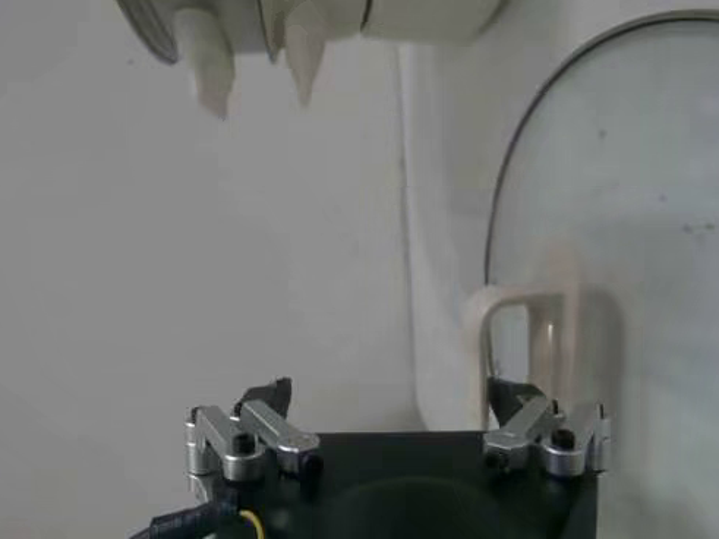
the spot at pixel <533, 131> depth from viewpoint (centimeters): 28.2
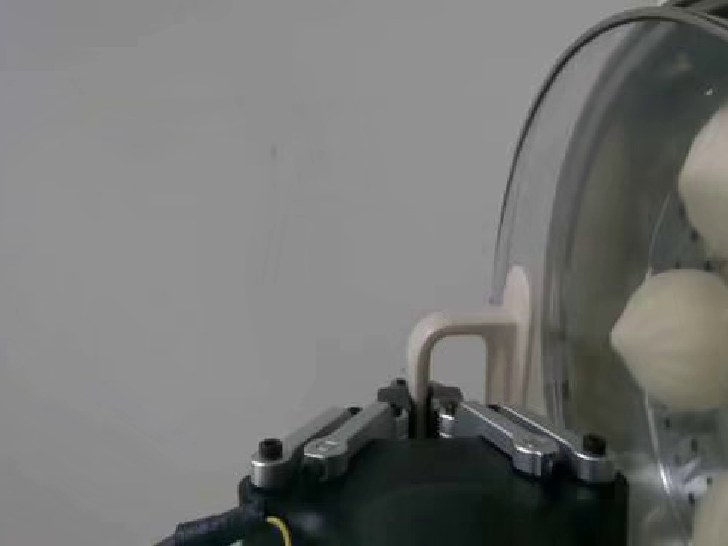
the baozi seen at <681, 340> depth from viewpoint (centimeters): 24.3
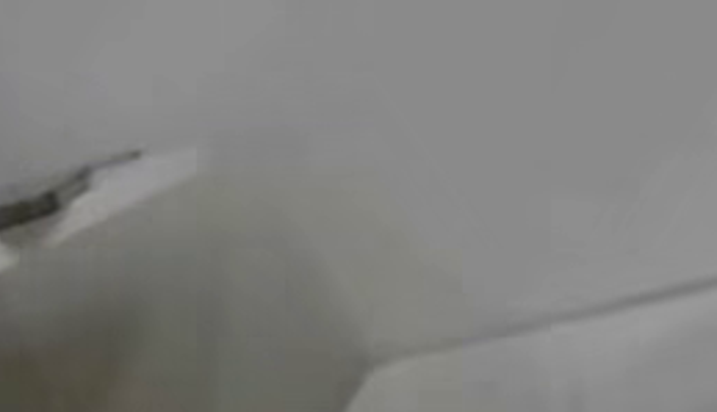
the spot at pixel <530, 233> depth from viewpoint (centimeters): 72.2
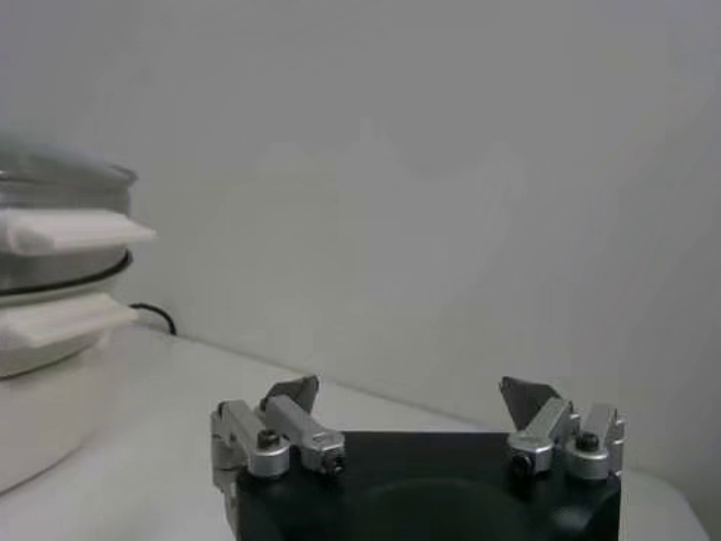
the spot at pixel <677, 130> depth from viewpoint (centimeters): 44.8
